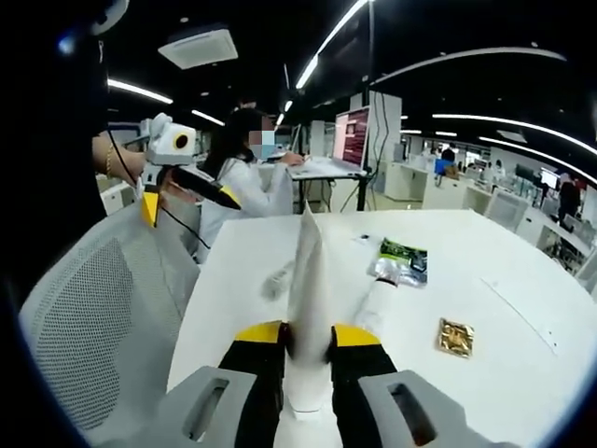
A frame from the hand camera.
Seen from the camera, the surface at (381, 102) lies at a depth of 382.3 cm.
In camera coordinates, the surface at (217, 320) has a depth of 24.1 cm.
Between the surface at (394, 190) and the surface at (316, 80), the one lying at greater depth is the surface at (394, 190).
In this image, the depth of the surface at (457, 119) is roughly 375.1 cm.
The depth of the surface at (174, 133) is 21.5 cm.
